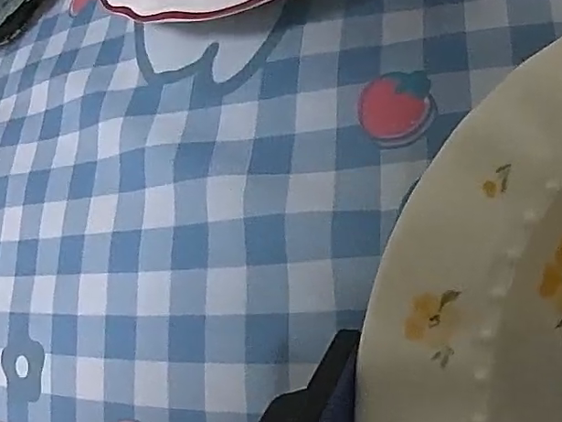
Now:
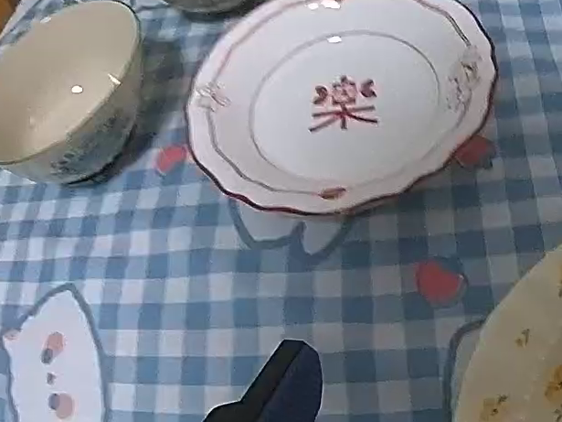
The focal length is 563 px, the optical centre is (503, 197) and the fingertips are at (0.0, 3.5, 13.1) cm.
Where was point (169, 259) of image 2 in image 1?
[63, 112]
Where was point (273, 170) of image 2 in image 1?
out of view
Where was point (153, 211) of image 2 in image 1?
[57, 57]
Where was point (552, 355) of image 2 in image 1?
[553, 212]
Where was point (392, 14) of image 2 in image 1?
out of view
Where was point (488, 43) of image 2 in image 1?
out of view
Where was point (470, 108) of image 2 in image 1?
out of view
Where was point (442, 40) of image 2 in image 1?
out of view
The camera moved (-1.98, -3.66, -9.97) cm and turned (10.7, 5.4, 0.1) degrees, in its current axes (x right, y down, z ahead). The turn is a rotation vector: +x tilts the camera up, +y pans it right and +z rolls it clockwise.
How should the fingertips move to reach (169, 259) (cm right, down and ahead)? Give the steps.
In image 1: (63, 112)
Lens distortion: too large to triangulate
Depth ≈ 26.7 cm
Right of the camera ≈ -18.2 cm
Down from the camera ≈ 3.4 cm
From the fingertips = (right, down, depth) - fingertips = (-18.2, 3.4, 26.7) - (0.0, 3.5, 13.1) = (-18.2, -0.1, 13.6) cm
Would closing now pinch that exact spot? no
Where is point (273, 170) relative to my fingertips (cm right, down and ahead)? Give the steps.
In image 1: out of view, so can't triangulate
Depth ≈ 28.6 cm
Right of the camera ≈ -12.4 cm
Down from the camera ≈ -1.4 cm
From the fingertips = (right, down, depth) - fingertips = (-12.4, -1.4, 28.6) - (0.0, 3.5, 13.1) = (-12.4, -4.9, 15.5) cm
Would closing now pinch that exact spot? no
